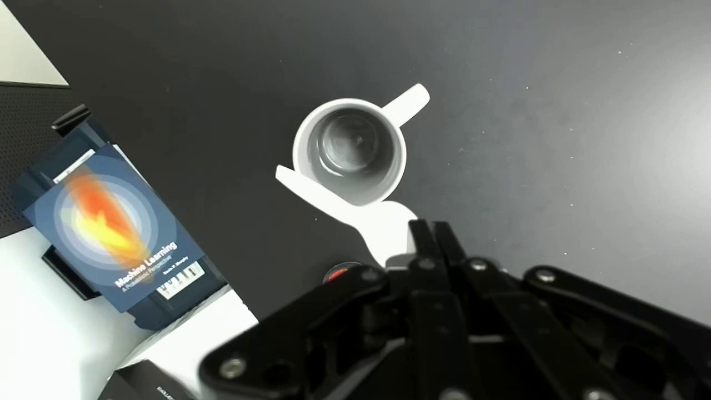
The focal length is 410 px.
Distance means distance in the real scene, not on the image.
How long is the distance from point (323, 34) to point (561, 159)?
27.9 cm

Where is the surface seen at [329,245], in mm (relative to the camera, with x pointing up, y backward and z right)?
(-49, -455, -31)

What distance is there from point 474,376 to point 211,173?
406 millimetres

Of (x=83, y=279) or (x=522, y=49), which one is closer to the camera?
(x=522, y=49)

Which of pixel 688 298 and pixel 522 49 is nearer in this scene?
pixel 522 49

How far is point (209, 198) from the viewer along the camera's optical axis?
441mm

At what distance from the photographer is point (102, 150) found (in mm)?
663

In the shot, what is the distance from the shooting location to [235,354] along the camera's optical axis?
0.089 m

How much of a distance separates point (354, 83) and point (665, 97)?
319 mm

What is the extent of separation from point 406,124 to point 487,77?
0.093 metres

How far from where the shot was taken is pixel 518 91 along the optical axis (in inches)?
16.36

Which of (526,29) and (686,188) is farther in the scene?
(686,188)

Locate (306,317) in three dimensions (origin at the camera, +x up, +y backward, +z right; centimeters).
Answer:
(-2.9, -10.1, -1.3)

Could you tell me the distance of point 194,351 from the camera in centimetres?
72.0

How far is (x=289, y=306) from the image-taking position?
106 mm

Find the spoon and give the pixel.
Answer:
(383, 228)

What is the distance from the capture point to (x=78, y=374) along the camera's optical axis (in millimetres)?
701

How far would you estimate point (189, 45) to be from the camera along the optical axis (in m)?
0.404
